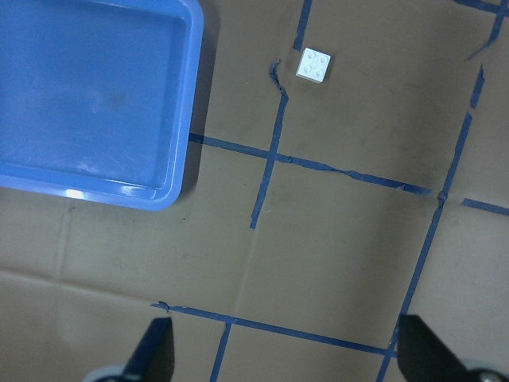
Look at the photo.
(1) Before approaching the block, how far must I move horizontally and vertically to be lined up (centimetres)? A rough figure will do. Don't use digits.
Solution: Six centimetres right, eighteen centimetres up
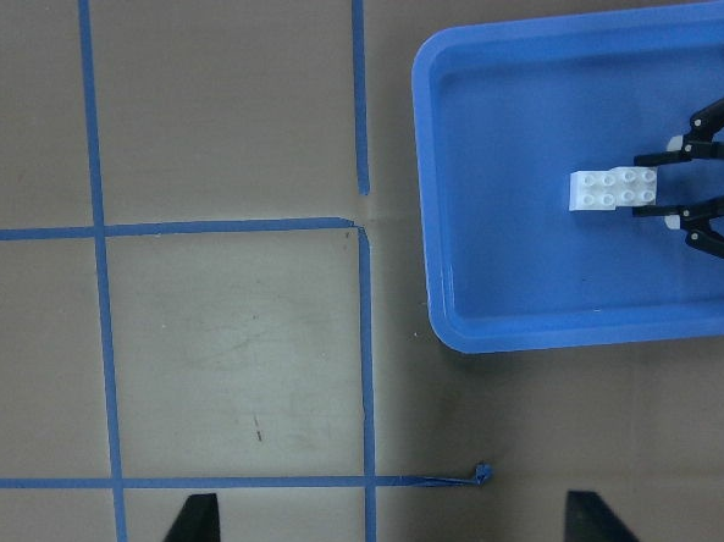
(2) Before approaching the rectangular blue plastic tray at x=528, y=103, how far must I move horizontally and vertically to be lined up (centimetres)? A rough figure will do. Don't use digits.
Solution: Fourteen centimetres right, eighteen centimetres up
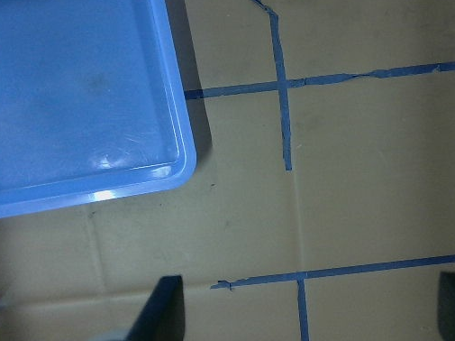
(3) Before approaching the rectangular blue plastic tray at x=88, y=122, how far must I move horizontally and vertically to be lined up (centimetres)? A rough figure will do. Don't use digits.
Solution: Twenty-three centimetres left, three centimetres up
